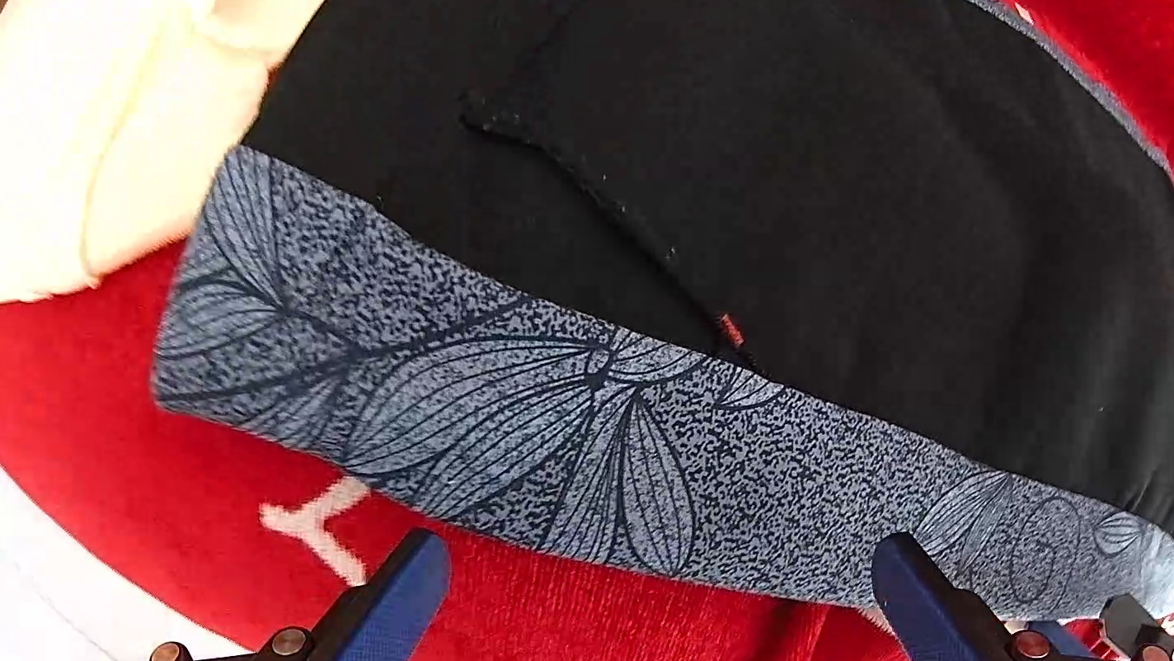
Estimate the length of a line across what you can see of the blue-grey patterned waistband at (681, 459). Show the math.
Physical size: about 5.6 cm
Edges: (636, 569), (723, 360)
Size in the image = sqrt((723 - 636)^2 + (569 - 360)^2) = 226 px
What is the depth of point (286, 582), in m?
0.109
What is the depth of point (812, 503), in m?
0.127
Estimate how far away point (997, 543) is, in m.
0.141
